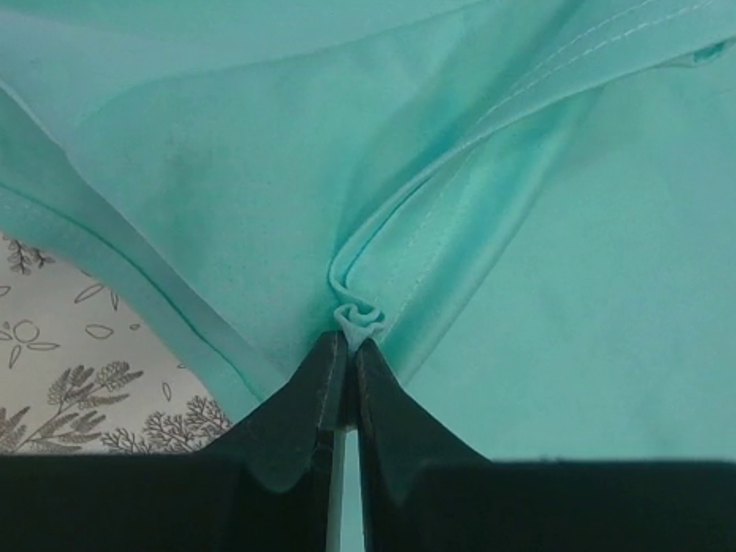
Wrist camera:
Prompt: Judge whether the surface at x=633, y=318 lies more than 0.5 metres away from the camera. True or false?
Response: false

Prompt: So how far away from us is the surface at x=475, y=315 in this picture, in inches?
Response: 8.9 inches

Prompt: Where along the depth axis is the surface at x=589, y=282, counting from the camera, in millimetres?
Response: 233 millimetres

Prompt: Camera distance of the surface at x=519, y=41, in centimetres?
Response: 19.7 centimetres

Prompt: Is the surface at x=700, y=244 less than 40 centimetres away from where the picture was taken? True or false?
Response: true

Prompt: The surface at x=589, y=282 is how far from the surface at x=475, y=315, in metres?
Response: 0.046 metres

